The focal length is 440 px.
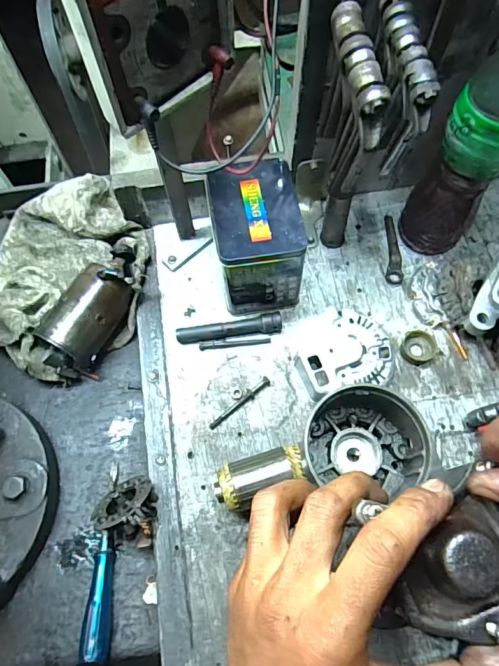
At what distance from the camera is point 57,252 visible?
0.628 meters

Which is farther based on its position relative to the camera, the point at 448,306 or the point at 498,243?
the point at 498,243

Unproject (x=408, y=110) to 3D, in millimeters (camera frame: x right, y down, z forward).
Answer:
(129, -180, 370)

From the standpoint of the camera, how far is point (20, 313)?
528mm

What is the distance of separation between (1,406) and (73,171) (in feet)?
2.699

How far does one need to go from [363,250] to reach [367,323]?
4.86 inches

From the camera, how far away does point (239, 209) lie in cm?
47.8

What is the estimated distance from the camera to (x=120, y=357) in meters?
0.582

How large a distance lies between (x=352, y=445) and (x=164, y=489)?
0.251 metres

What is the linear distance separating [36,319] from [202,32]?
0.364 m

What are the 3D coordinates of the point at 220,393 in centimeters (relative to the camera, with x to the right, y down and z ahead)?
(-3.5, 7.2, 52.3)

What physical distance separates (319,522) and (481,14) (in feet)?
1.529

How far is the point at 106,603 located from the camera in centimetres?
44.7

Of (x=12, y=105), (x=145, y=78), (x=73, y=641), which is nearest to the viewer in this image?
(x=145, y=78)

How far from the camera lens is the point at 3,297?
0.552 meters

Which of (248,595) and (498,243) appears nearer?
(248,595)

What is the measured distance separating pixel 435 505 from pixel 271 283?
34.5 cm

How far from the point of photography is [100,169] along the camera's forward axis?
2.641ft

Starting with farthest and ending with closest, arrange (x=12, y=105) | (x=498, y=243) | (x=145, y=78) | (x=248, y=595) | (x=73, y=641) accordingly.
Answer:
(x=12, y=105)
(x=498, y=243)
(x=73, y=641)
(x=145, y=78)
(x=248, y=595)

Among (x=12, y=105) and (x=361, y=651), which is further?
(x=12, y=105)

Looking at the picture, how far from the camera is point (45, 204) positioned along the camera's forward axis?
603 mm

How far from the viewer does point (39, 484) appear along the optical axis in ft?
1.559

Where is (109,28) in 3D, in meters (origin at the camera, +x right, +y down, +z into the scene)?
(-0.092, -0.200, 0.300)
